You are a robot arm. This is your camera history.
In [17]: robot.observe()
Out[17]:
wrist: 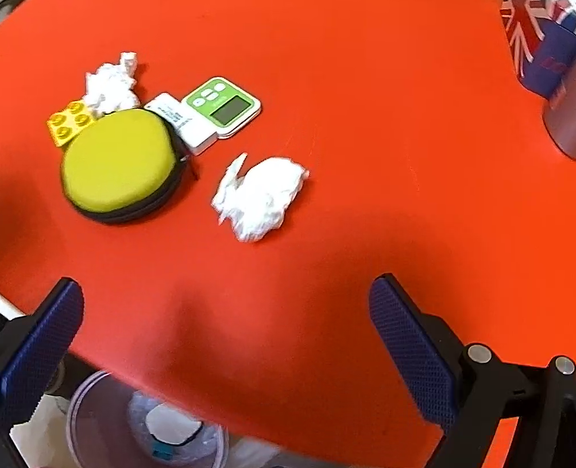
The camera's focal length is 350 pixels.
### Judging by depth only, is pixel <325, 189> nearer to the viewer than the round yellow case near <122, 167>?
No

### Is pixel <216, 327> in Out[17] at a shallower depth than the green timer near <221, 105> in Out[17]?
Yes

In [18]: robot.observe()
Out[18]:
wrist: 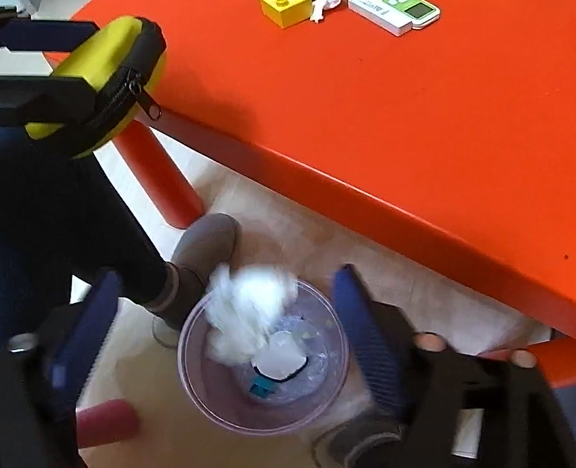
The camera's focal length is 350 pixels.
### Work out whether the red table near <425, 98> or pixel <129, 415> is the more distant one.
Pixel <129, 415>

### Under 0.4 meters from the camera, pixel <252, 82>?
Yes

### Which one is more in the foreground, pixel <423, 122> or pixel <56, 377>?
Pixel <56, 377>

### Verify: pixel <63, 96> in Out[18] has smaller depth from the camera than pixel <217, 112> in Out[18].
Yes

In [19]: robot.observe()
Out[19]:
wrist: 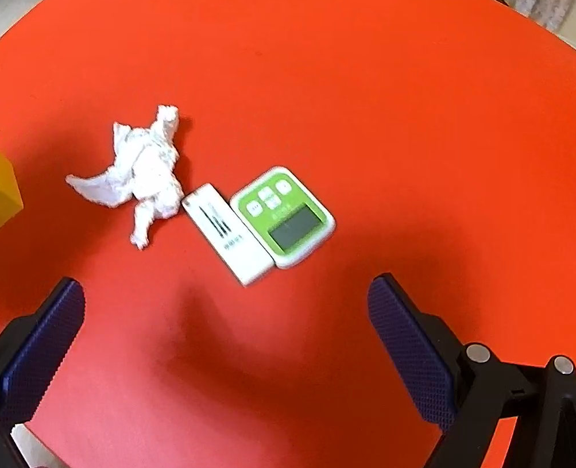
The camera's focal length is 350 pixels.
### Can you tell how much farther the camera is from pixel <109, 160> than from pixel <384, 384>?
0.037 meters

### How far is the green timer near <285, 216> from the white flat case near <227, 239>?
0.032 meters

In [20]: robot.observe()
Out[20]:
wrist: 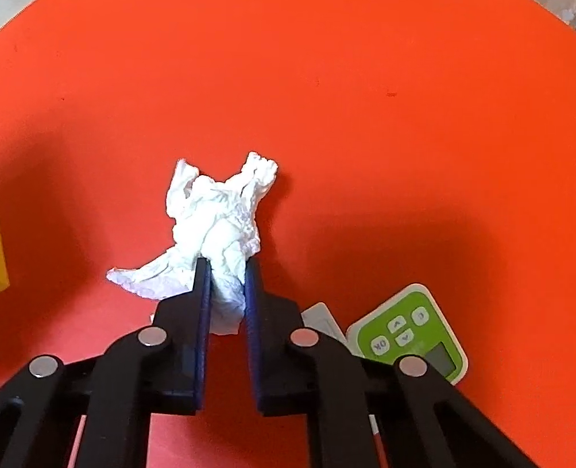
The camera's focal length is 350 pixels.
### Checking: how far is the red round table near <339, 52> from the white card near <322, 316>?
0.146 meters

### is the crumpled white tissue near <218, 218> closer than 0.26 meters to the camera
Yes

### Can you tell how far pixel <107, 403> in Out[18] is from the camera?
0.560 meters

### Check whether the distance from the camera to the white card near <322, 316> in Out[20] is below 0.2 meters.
Yes

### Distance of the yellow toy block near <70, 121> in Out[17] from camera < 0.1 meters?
No

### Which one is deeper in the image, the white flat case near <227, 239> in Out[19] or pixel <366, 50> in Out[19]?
Pixel <366, 50> in Out[19]

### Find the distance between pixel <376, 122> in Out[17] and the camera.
0.235 meters

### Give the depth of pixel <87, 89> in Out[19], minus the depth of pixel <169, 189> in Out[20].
0.074 meters

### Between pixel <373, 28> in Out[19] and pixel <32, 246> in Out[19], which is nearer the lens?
Pixel <32, 246> in Out[19]

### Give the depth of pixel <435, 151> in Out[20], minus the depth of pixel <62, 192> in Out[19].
-0.025 meters

